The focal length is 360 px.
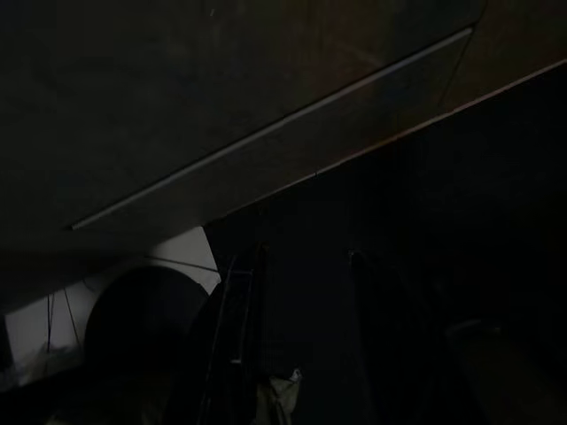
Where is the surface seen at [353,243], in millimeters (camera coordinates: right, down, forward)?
(129, 62, 657)

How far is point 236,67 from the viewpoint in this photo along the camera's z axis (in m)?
0.250

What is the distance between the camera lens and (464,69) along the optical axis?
0.413 meters

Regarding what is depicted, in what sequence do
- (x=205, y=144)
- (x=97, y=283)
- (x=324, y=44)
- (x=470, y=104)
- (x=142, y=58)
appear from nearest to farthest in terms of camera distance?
(x=142, y=58)
(x=324, y=44)
(x=205, y=144)
(x=470, y=104)
(x=97, y=283)

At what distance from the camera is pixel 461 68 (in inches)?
15.97

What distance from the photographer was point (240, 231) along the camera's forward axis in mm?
713

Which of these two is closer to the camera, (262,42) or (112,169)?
(262,42)

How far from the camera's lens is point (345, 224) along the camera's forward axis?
0.662 metres

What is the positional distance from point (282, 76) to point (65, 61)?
15.2cm

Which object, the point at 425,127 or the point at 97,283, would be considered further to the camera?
the point at 97,283

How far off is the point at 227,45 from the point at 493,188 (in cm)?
55.1

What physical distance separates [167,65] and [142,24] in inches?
1.44

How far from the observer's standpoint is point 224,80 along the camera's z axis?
259mm

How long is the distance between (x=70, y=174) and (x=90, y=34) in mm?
158

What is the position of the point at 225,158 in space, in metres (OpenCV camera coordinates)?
(-0.063, -0.056, 0.393)

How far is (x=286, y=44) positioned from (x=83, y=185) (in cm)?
22.4

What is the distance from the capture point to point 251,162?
0.434 metres

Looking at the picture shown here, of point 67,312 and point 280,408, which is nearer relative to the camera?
point 280,408

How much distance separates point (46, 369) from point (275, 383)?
1.736 feet

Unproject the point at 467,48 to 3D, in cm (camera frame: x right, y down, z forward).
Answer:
(18.8, -16.4, 36.0)

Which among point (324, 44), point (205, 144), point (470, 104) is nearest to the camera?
point (324, 44)

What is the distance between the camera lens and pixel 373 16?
0.830ft

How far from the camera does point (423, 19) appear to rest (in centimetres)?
28.0
